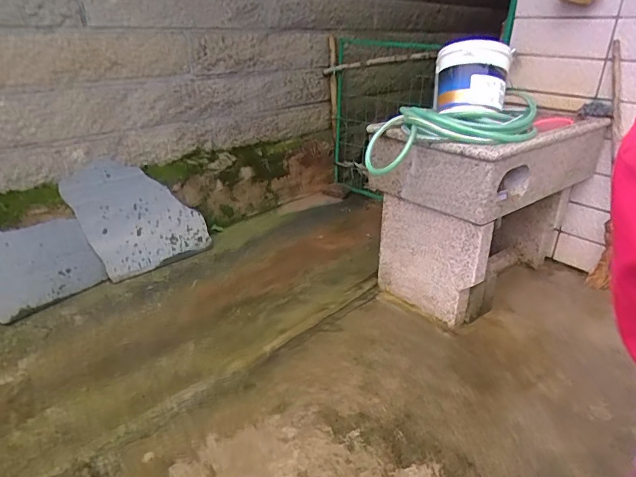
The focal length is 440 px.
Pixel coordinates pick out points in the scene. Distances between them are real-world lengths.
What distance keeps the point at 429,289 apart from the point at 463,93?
0.677 m

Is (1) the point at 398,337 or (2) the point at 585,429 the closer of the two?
(2) the point at 585,429

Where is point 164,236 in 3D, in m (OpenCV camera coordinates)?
(-0.697, -0.010, 2.029)

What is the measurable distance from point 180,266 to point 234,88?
89.9 cm

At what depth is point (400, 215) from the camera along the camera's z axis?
63.70 inches

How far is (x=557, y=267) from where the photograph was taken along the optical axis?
187.1cm

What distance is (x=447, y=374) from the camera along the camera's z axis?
139.5 centimetres

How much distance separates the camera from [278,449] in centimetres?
116.6

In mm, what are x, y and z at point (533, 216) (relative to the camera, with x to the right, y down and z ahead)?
(903, -90, 1846)

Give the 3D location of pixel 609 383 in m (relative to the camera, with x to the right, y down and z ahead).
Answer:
(0.904, 0.449, 1.361)

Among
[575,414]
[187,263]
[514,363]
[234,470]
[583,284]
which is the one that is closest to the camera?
[234,470]

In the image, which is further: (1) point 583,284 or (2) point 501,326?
(1) point 583,284

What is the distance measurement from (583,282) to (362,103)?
1503mm

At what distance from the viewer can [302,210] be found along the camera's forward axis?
257.4 centimetres

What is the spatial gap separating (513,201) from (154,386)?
1.323 m

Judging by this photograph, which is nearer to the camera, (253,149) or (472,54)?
(472,54)

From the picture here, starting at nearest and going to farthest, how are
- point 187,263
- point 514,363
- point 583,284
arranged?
point 514,363 < point 583,284 < point 187,263

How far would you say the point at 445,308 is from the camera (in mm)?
1572

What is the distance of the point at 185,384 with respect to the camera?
57.50 inches

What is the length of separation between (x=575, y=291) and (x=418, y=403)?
37.01 inches

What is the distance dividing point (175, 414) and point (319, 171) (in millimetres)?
1684

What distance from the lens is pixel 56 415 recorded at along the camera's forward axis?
4.458ft

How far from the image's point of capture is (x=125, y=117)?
6.181ft
